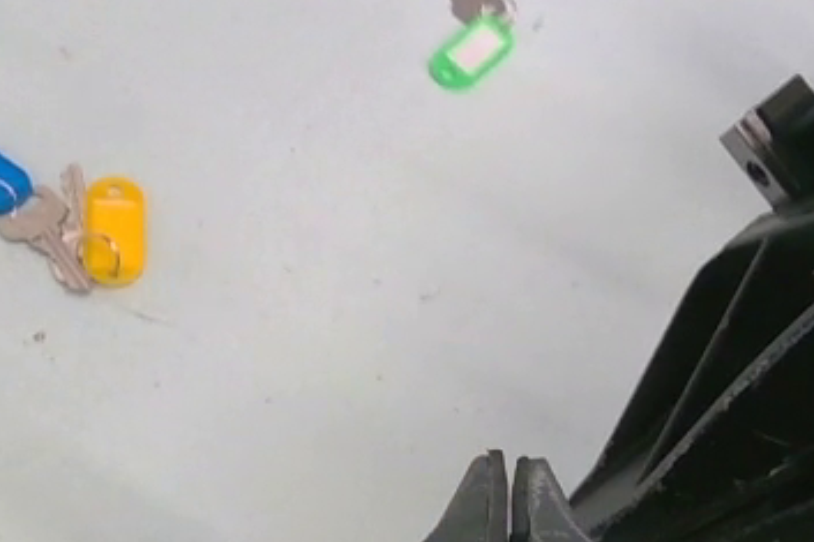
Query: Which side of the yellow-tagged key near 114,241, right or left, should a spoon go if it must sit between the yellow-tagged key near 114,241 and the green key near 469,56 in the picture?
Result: right
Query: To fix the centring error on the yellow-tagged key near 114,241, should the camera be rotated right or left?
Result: left
